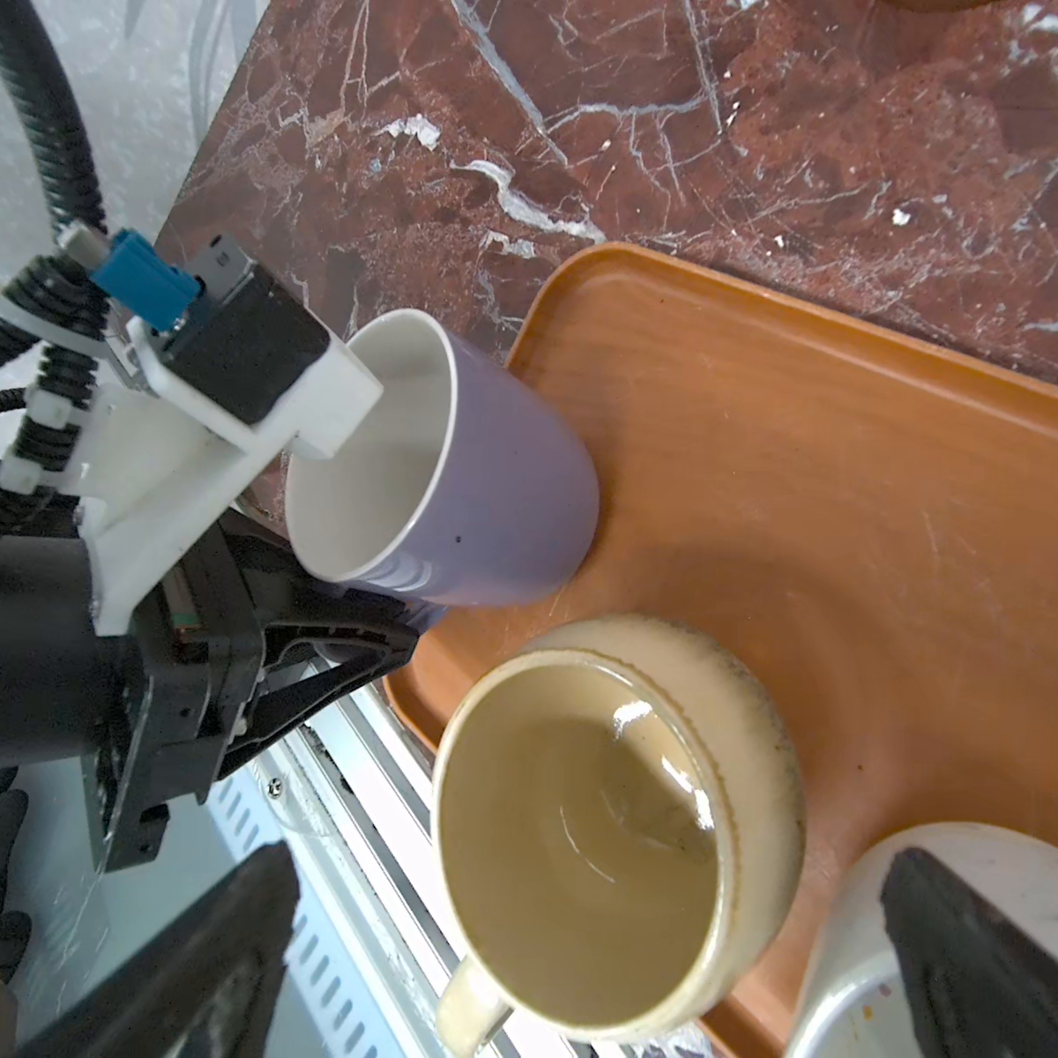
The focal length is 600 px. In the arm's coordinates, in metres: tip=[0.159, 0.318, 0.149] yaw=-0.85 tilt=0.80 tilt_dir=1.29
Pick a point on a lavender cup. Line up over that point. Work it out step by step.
Lavender cup: pixel (447, 512)
Spot straight below the gripper: (760, 747)
Error right in the picture ≈ -0.070 m
Error up in the picture ≈ 0.071 m
Picture right, in the arm's axes = (cos(yaw), sin(yaw)) = (cos(-0.85), sin(-0.85)) = (0.660, -0.751)
Picture up, in the arm's axes = (-sin(yaw), cos(yaw)) = (0.751, 0.660)
Move = error right × picture right + error up × picture up = -0.070 × (0.660, -0.751) + 0.071 × (0.751, 0.660) = (0.007, 0.099) m
Target = tip + move = (0.159, 0.318) + (0.007, 0.099) = (0.166, 0.417) m
Distance to move = √(0.007² + 0.099²) = 0.099 m
Lined up already (within 0.02 m)? 0.099 ≥ 0.02, so no
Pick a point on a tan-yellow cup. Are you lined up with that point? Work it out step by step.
Tan-yellow cup: pixel (617, 821)
Spot straight below the gripper: (760, 747)
Error right in the picture ≈ -0.043 m
Error up in the picture ≈ -0.022 m
Picture right, in the arm's axes = (cos(yaw), sin(yaw)) = (cos(-0.85), sin(-0.85)) = (0.660, -0.751)
Picture up, in the arm's axes = (-sin(yaw), cos(yaw)) = (0.751, 0.660)
Move = error right × picture right + error up × picture up = -0.043 × (0.660, -0.751) + (-0.022) × (0.751, 0.660) = (-0.045, 0.018) m
Target = tip + move = (0.159, 0.318) + (-0.045, 0.018) = (0.114, 0.336) m
Distance to move = √((-0.045)² + 0.018²) = 0.048 m
Lined up (within 0.02 m)? 0.048 ≥ 0.02, so no
